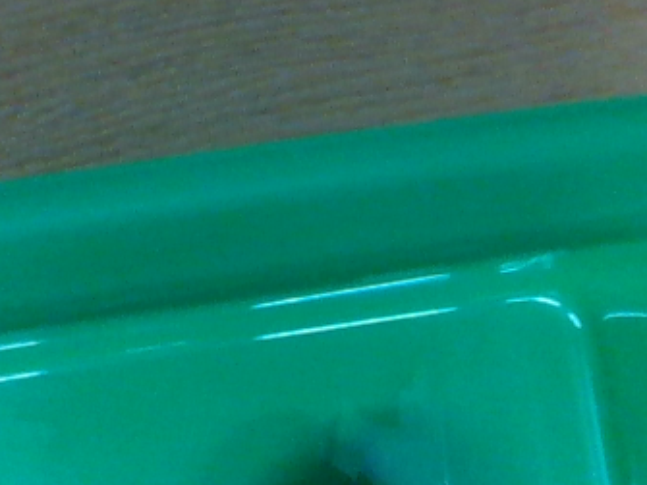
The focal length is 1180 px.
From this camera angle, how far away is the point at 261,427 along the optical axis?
0.23m

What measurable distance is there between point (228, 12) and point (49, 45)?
1.39 inches

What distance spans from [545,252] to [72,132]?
0.312 ft

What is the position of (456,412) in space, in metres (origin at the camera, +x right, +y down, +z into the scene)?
(0.026, 0.033, 0.235)

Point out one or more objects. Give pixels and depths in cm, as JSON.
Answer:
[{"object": "raised divider", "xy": [609, 470], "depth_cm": 23.7}, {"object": "green plastic tray", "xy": [257, 205], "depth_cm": 22.4}]

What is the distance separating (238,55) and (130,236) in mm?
42

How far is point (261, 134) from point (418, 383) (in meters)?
0.06

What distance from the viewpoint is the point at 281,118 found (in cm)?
23.2

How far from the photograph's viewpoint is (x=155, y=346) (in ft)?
0.74

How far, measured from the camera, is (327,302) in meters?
0.23

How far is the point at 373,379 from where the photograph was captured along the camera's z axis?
0.763 ft

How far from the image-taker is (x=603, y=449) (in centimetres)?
23.7

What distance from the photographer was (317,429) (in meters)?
0.23

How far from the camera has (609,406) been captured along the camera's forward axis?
23.4cm

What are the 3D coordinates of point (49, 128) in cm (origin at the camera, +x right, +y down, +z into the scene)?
(-5.3, -2.2, 22.7)
